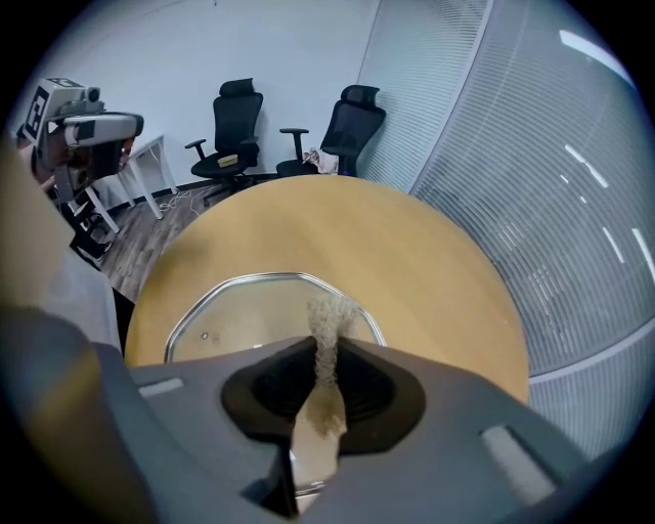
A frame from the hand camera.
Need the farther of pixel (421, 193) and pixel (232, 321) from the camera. pixel (421, 193)
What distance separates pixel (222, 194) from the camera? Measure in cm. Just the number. 144.2
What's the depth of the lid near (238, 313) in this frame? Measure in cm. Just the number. 19.2
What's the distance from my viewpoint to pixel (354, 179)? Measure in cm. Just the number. 51.4
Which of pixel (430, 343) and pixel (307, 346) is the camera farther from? pixel (430, 343)
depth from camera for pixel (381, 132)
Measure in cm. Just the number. 90.7
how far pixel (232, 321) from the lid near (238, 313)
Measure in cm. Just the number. 1.4
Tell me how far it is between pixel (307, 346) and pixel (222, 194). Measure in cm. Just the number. 195.0
